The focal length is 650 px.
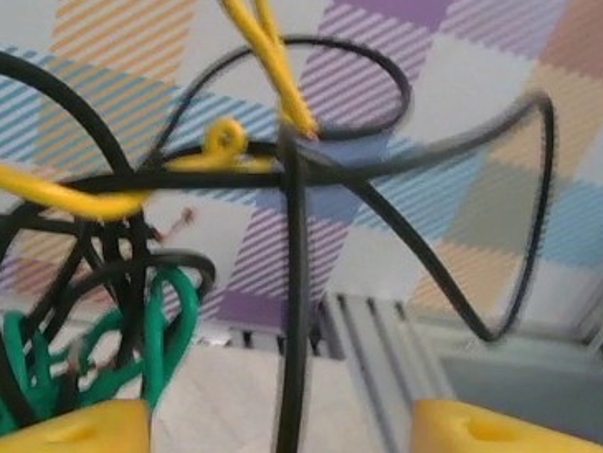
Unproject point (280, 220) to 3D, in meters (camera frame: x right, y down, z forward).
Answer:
(-0.018, -0.005, 0.543)

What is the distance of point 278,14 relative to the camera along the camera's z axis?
0.44m

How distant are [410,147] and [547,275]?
0.714 feet

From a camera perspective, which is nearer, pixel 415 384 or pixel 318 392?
pixel 318 392

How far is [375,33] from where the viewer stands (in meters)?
0.46

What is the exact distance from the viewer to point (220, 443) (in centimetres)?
42.5

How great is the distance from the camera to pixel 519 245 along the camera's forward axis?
0.61 meters

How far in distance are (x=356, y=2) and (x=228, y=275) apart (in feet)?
0.83

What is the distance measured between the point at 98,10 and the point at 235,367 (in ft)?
0.88

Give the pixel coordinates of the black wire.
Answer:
(286,369)

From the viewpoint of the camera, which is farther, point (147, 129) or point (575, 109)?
point (575, 109)

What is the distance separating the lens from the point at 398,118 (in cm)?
49.6

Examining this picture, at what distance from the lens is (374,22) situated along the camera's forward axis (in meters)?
0.46

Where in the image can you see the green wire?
(154,351)

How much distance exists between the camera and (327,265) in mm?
581

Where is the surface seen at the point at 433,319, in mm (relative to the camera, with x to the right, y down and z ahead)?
(123, 87, 619)

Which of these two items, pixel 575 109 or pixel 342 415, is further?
pixel 575 109

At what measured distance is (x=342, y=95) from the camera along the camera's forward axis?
487 millimetres

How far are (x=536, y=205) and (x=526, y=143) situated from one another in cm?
6.9
